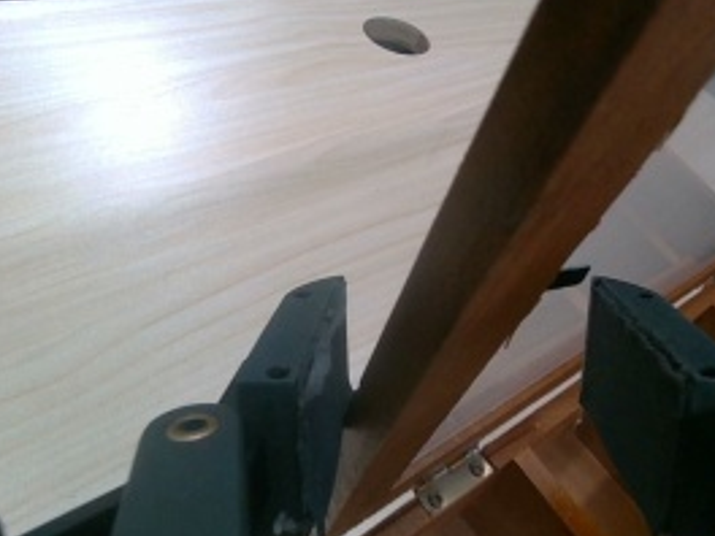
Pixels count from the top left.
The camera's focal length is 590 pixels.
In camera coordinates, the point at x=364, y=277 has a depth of 27.1 centimetres.
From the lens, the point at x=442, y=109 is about 37.8 centimetres away.
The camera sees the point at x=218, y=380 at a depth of 22.3 centimetres.
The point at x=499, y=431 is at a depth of 17.5 centimetres.
